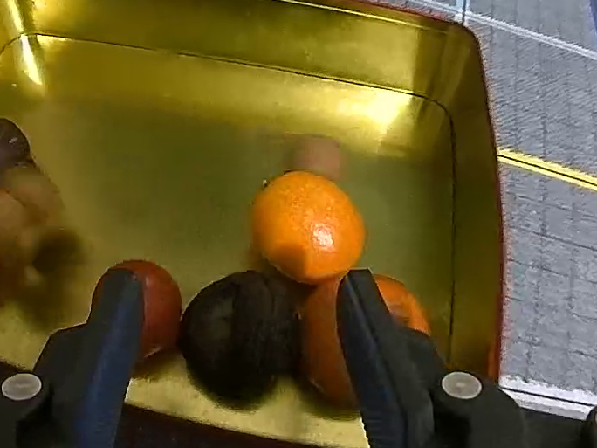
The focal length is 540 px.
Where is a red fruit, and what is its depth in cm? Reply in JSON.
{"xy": [161, 292], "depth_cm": 15.8}
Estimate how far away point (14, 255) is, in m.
0.19
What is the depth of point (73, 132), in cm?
23.7
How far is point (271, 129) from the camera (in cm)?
23.8
